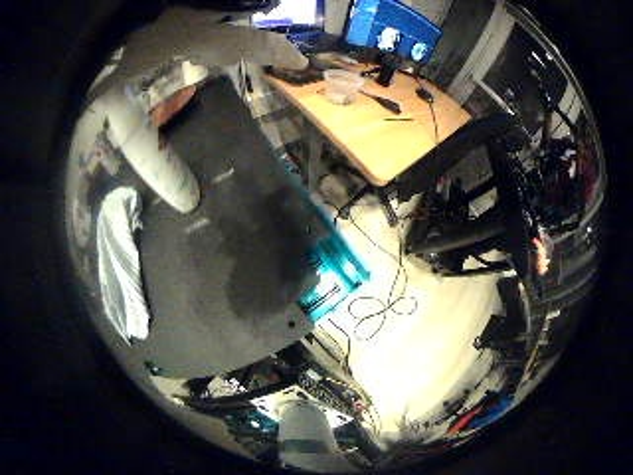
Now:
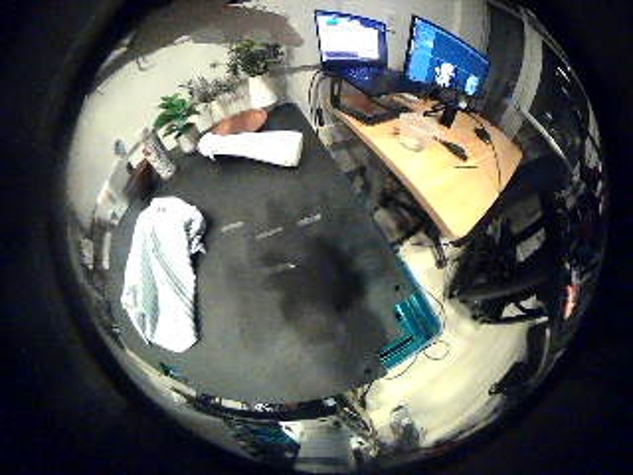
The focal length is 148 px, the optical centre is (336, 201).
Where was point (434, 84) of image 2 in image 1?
[376, 48]
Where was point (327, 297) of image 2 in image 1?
[244, 250]
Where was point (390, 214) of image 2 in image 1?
[338, 179]
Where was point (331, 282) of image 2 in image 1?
[246, 233]
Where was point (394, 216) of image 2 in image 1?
[342, 181]
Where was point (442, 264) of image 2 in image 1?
[393, 222]
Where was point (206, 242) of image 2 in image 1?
[143, 217]
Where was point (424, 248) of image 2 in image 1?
[374, 208]
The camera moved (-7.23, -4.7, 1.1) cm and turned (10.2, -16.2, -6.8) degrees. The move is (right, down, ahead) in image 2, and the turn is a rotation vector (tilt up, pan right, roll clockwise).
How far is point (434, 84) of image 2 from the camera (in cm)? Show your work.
Match in image 1: (376, 48)
Lens distortion: too large to triangulate
Estimated depth: about 59.6 cm
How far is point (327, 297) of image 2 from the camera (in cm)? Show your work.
Match in image 1: (244, 250)
Lens distortion: too large to triangulate
Estimated depth: about 18.7 cm
